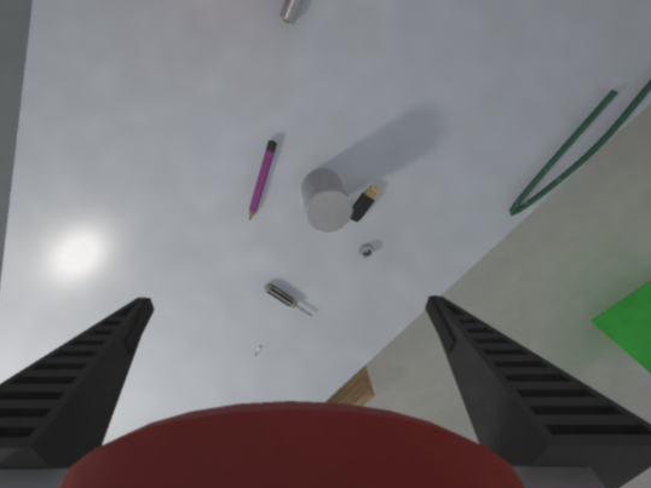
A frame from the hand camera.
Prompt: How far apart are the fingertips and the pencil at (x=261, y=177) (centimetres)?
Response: 26.6

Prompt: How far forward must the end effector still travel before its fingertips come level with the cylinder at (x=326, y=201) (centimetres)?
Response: 20.6

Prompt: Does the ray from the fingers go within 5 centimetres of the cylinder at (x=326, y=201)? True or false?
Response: false

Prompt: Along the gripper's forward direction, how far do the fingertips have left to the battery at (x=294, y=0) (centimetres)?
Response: 25.8

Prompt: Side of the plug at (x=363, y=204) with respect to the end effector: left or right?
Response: right

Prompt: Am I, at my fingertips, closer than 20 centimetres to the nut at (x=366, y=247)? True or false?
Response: false

